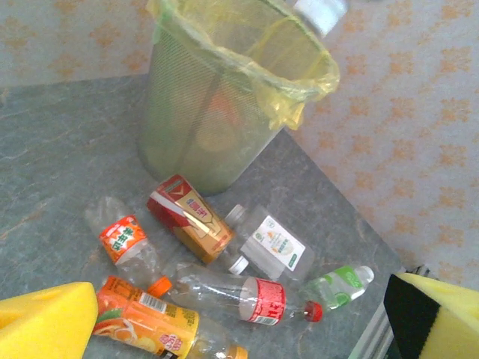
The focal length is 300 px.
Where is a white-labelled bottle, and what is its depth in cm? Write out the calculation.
Position in the image: (283, 259)
Opposite edges: (229, 213), (304, 277)
Apparent size = √((304 − 229)² + (277 − 213)²) = 99 px
True size ≈ 16.0 cm
Depth = focal length × true size / apparent size = 300 × 16.0 / 99 = 48.5 cm
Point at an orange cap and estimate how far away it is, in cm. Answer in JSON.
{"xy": [162, 286], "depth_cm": 38.9}
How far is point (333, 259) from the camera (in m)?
0.598
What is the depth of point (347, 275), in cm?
51.1
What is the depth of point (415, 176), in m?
0.664
